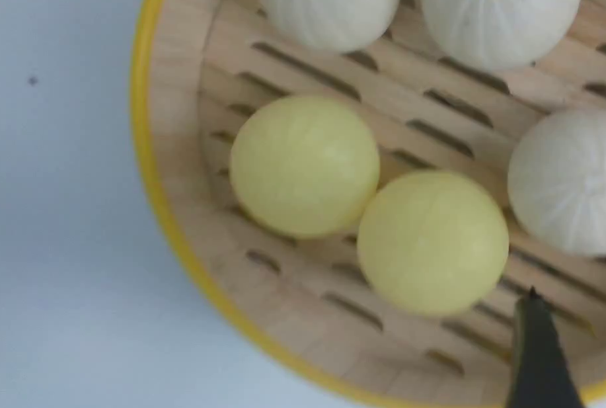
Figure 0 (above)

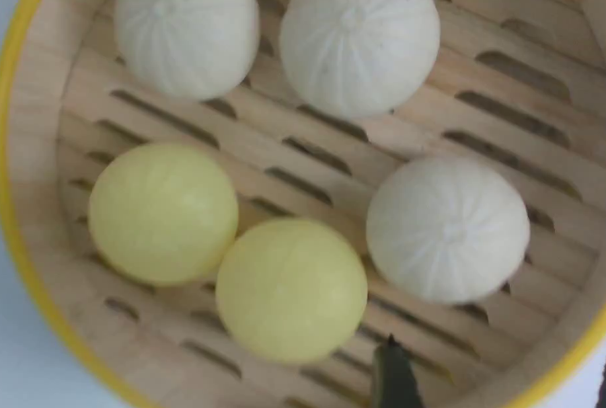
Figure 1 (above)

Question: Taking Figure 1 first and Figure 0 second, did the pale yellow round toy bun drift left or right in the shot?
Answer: right

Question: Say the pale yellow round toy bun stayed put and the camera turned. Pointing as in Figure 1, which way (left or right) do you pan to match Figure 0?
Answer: left

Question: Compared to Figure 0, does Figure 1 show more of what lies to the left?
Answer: no

